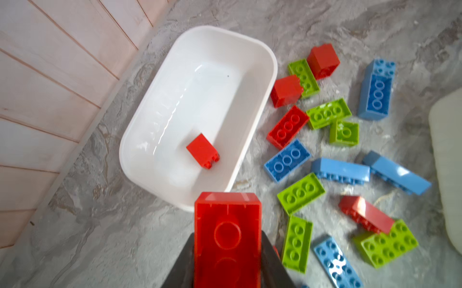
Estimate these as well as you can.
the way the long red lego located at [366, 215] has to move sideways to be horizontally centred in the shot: left.
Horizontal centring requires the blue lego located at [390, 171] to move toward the left.
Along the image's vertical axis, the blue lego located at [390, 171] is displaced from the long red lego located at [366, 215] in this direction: up.
